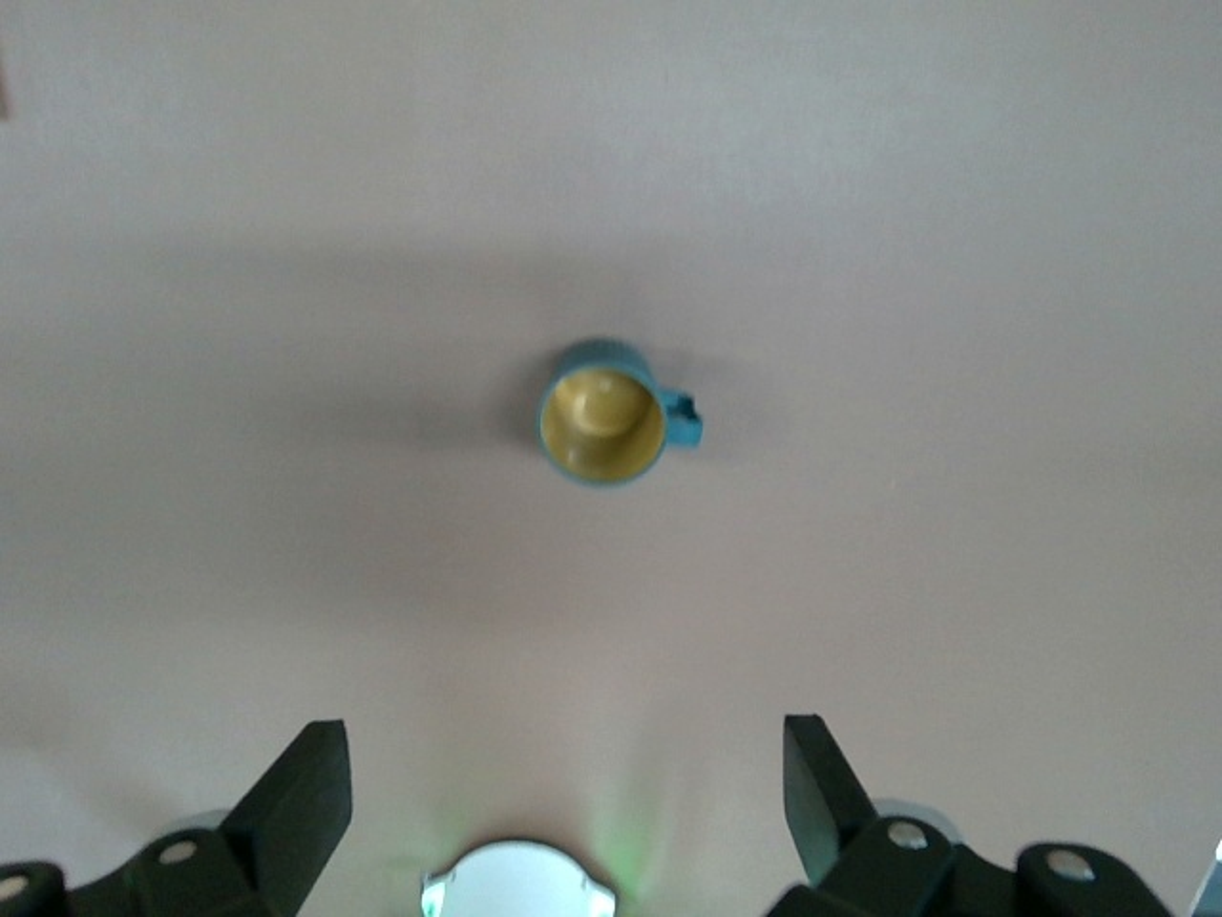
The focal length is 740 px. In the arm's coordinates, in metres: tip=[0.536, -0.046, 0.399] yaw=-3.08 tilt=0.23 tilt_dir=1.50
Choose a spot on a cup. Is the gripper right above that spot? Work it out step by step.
Cup: pixel (608, 421)
Going straight down, the gripper lands at: (608, 369)
Error right in the picture ≈ -0.003 m
Error up in the picture ≈ -0.047 m
Picture right, in the arm's axes = (cos(yaw), sin(yaw)) = (cos(-3.08), sin(-3.08)) = (-0.998, -0.062)
Picture up, in the arm's axes = (-sin(yaw), cos(yaw)) = (0.062, -0.998)
Move = error right × picture right + error up × picture up = -0.003 × (-0.998, -0.062) + (-0.047) × (0.062, -0.998) = (0.000, 0.047) m
New position = tip + move = (0.536, -0.046) + (0.000, 0.047) = (0.536, 0.001) m
Length of the move = √(0.000² + 0.047²) = 0.047 m
Lined up (within 0.02 m)? 0.047 ≥ 0.02, so no
